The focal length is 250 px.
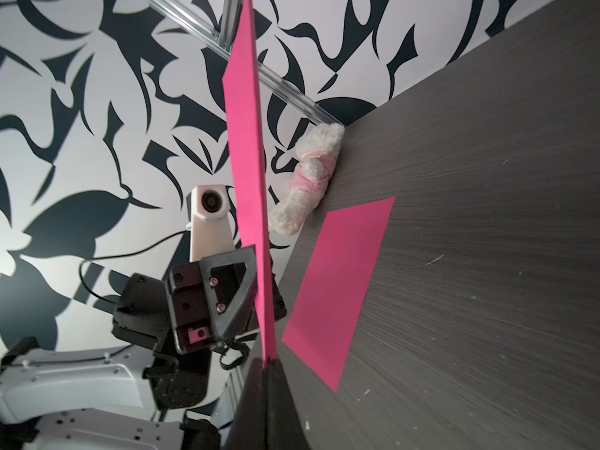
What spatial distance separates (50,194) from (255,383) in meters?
0.762

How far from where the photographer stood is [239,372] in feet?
2.206

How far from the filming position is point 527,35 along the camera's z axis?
0.351 m

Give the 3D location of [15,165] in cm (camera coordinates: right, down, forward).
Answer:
(-66.6, -13.0, 51.7)

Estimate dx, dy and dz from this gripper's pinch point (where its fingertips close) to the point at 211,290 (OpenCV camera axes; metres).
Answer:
(-0.064, -0.001, 0.107)

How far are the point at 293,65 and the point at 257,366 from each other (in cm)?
72.9

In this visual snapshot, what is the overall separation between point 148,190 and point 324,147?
0.470 m

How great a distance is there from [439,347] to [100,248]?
2.388 feet

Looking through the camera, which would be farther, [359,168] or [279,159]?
[279,159]

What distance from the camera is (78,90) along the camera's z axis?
0.562 m

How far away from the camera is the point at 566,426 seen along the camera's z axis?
0.618 ft

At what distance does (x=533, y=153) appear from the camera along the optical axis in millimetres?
282

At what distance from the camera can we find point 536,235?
24.9 centimetres

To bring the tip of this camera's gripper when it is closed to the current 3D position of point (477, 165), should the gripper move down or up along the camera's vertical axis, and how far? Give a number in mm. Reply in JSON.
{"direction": "up", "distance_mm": 118}

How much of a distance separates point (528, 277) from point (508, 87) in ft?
0.761

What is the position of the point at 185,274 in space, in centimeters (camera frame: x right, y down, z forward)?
(-9.9, 3.9, 20.5)

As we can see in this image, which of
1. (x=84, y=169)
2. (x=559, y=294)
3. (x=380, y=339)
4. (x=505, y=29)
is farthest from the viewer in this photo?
(x=84, y=169)

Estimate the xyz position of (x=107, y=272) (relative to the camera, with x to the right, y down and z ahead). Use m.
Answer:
(-0.499, 0.114, 0.598)

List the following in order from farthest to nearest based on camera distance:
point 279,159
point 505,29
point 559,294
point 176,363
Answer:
1. point 279,159
2. point 505,29
3. point 176,363
4. point 559,294

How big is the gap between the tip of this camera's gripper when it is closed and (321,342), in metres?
0.371

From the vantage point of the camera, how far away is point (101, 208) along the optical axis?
1.932 ft

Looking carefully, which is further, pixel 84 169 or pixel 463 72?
pixel 84 169

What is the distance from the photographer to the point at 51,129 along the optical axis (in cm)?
54.3

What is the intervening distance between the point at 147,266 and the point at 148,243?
0.058 metres

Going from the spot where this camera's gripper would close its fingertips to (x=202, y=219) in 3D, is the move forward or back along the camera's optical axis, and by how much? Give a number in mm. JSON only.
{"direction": "forward", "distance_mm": 142}

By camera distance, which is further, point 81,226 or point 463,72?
point 81,226

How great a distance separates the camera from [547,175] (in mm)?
263
